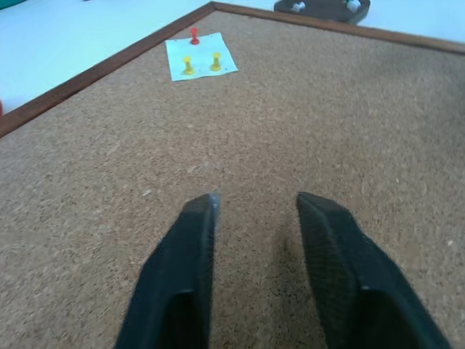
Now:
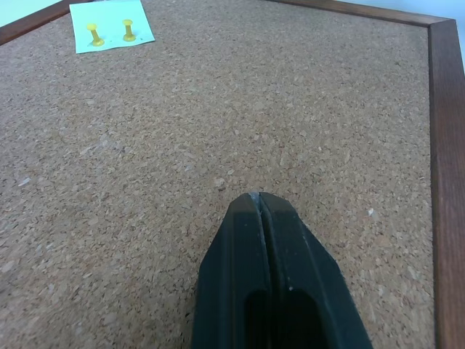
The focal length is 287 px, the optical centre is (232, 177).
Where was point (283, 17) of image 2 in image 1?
[354, 50]
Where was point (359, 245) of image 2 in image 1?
[440, 272]
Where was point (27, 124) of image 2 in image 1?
[142, 143]
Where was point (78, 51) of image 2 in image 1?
[173, 79]
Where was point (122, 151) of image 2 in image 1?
[222, 171]
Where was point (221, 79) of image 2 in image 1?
[301, 110]
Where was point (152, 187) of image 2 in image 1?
[252, 205]
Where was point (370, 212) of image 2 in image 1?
[449, 243]
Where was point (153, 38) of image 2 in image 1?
[236, 68]
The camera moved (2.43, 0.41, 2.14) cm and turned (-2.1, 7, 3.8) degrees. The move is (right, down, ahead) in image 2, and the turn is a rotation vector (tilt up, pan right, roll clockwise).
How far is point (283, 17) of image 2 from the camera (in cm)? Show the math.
Same point in image 1: (354, 50)
Lens distortion: small
Without the rotation = (354, 50) rotated by (2.1, -7, -3.8) degrees = (308, 36)
Shift in x = 308 - 283 = 25 px
Pixels from centre = 308 - 232 = 76 px
Depth = (focal length · move right - pixels from centre · move ahead) / shift = (287 · 2.43 - 76 · 2.14) / 25 = (697.41 - 162.64) / 25 = 534.77 / 25 = 21.4 cm
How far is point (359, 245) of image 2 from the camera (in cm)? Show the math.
Same point in image 1: (440, 272)
Lens distortion: small
Without the rotation = (440, 272) rotated by (2.1, -7, -3.8) degrees = (394, 242)
Shift in x = 394 - 359 = 35 px
Pixels from centre = 394 - 232 = 162 px
Depth = (focal length · move right - pixels from centre · move ahead) / shift = (287 · 2.43 - 162 · 2.14) / 35 = (697.41 - 346.68) / 35 = 350.73 / 35 = 10.0 cm
